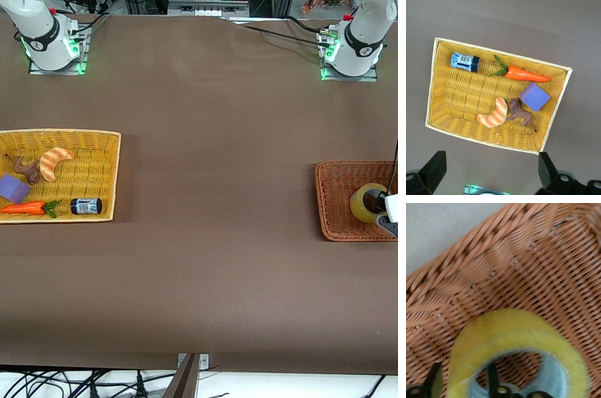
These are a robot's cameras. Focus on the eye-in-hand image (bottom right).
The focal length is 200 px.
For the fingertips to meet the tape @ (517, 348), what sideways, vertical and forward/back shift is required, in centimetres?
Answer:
right: 3.9cm, then up: 2.9cm, then back: 2.3cm
